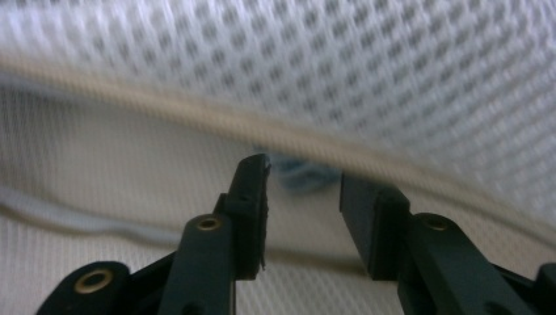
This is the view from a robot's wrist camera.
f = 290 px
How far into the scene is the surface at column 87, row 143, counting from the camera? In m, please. The surface at column 87, row 143 appears at a camera distance of 0.173 m.
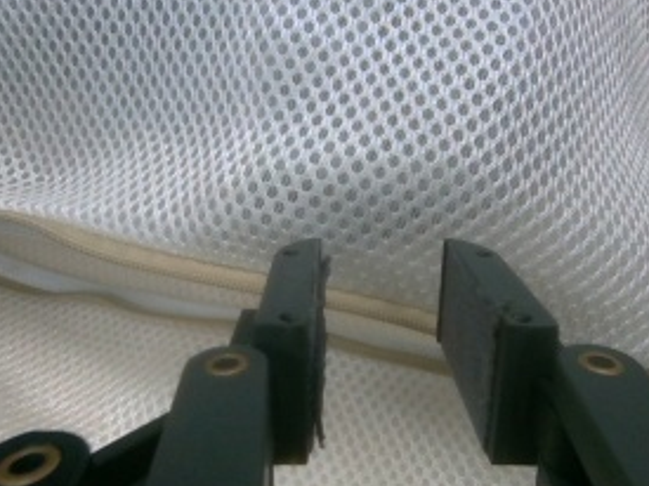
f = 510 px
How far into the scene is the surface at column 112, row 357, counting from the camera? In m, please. The surface at column 112, row 357 appears at a camera distance of 0.186 m.
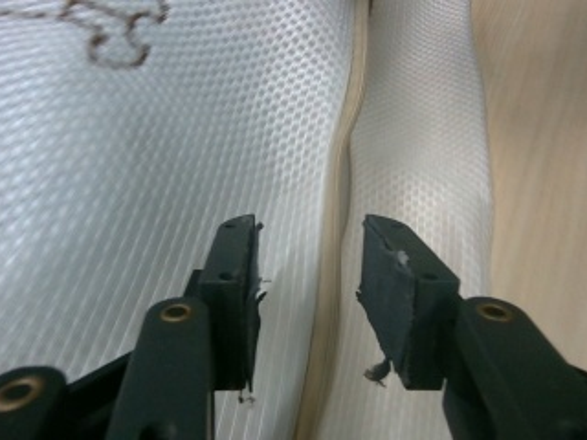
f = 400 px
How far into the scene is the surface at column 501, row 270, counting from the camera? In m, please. The surface at column 501, row 270 appears at a camera distance of 0.175 m.
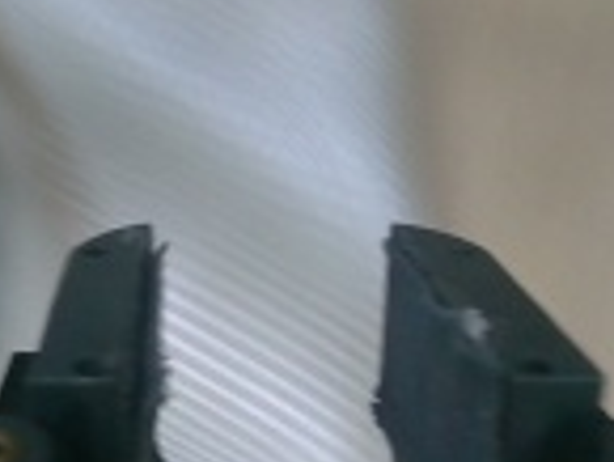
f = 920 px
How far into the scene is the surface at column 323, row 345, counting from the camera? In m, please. The surface at column 323, row 345 appears at a camera distance of 0.188 m.
